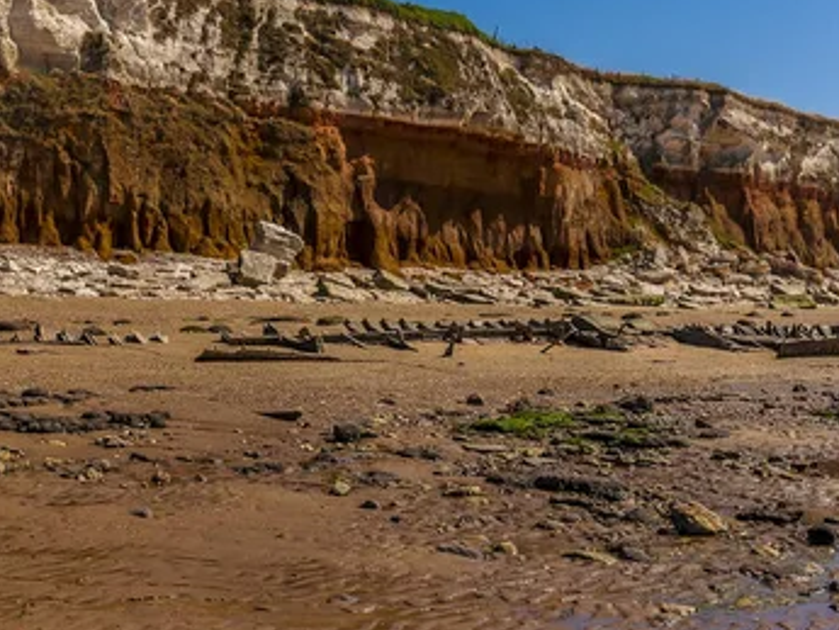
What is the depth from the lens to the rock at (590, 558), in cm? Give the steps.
Edges: (563, 553), (617, 561)
Real size across the view ~ 36.2 cm
Size in the image = sqrt((617 - 563)**2 + (561 - 553)**2) = 55 px
Focal length ~ 1050 px
Distance = focal length * real size / size in the image = 1050 * 36.2 / 55 = 691.1 cm
